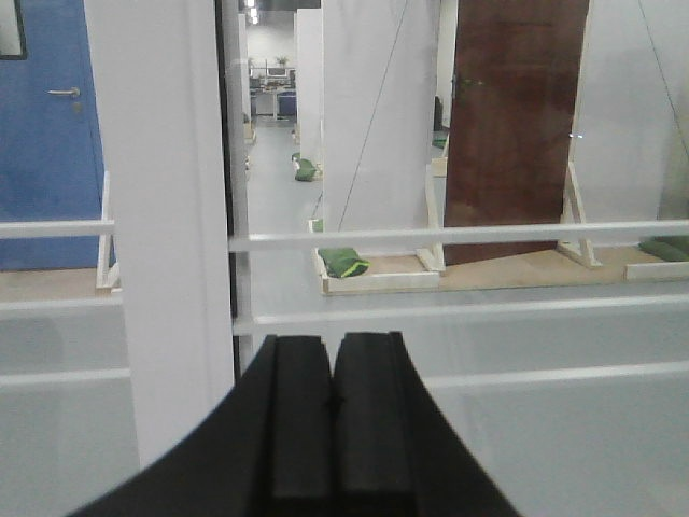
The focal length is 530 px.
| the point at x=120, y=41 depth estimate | 334mm. |
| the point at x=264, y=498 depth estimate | 72mm. |
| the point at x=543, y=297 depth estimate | 435mm. |
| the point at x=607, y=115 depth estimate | 410mm. |
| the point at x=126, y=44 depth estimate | 335mm. |
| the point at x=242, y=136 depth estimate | 391mm. |
